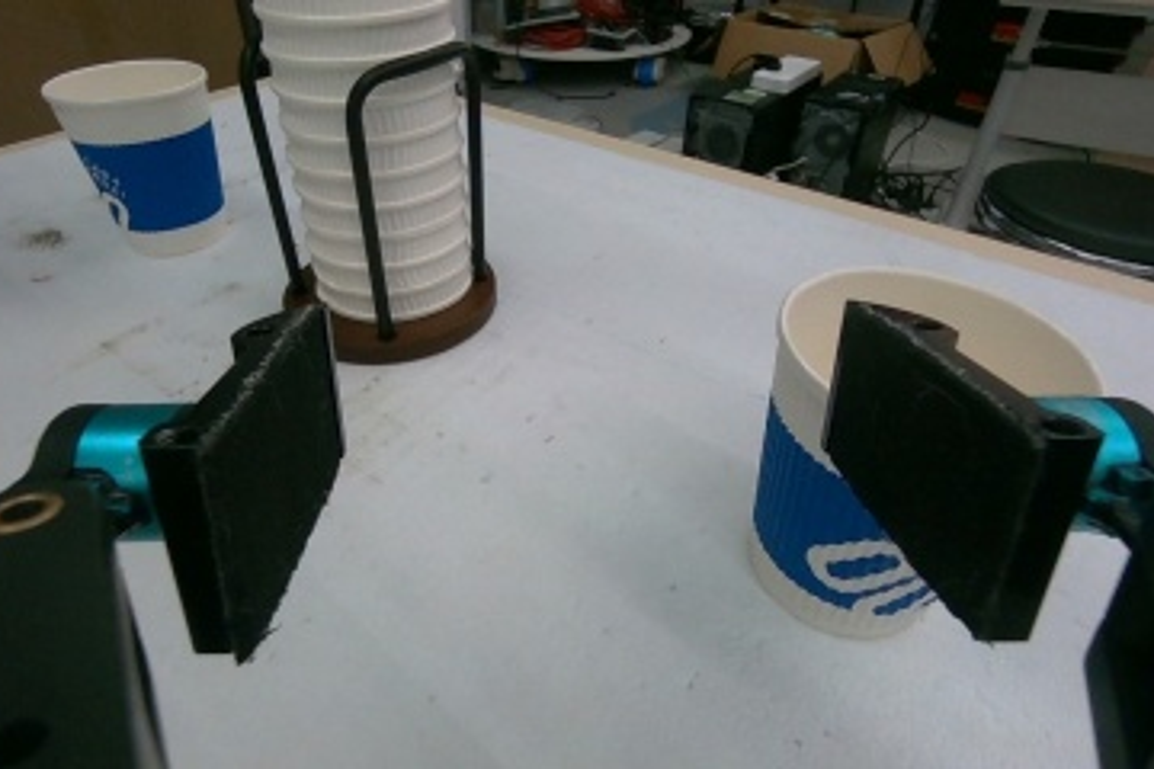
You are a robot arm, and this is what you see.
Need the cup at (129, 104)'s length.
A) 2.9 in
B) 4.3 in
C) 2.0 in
B
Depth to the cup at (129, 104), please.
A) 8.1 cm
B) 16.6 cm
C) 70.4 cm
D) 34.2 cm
D
